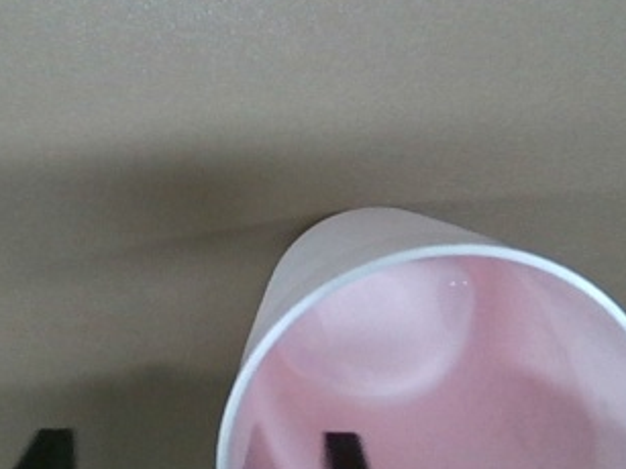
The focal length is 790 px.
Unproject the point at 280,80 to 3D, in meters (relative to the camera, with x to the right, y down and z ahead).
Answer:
(-0.009, -0.039, 0.200)

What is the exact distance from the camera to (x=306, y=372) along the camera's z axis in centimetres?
21.4

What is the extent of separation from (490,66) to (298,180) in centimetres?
5.7

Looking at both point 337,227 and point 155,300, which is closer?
point 337,227

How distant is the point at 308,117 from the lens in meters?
0.203

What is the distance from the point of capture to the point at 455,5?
20.0 centimetres

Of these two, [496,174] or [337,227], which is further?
[496,174]

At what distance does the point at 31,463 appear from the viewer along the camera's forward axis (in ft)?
0.471

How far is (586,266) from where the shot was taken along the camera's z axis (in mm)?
219

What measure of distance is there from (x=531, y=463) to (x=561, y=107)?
0.091 meters

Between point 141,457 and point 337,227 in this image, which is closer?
point 337,227

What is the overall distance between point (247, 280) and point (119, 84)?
61 mm

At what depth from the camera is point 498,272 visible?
7.78 inches

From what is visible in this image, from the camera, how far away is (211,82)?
198mm

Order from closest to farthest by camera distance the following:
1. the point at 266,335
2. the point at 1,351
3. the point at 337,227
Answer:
the point at 266,335 < the point at 337,227 < the point at 1,351

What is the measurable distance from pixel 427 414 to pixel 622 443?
0.198 feet

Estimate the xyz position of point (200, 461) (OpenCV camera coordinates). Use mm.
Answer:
(-31, 62, 221)

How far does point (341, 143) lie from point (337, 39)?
2.7 cm

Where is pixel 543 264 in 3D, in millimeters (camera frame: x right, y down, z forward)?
(37, 5, 132)

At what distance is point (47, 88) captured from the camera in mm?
195

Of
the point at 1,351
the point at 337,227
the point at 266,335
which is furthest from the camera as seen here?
the point at 1,351

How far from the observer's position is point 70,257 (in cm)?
20.5

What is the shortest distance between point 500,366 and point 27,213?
12.4 cm
